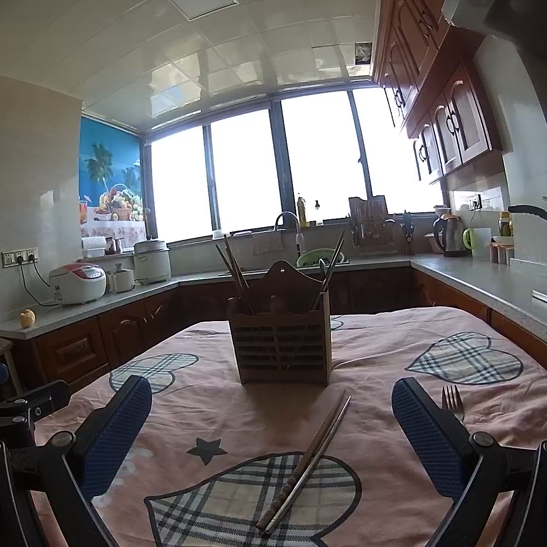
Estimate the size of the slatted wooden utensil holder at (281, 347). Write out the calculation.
Physical span ~ 19.4 cm
Edge pixels: (277, 261), (280, 382)
Span in pixels = sqrt((280 - 277)**2 + (382 - 261)**2) = 121 px
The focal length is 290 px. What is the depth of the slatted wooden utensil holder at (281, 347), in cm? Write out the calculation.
Depth = focal length * physical span / span in pixels = 290 * 19.4 / 121 = 46.5 cm
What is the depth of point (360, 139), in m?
2.05
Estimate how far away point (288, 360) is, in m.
0.43
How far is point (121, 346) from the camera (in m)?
1.29
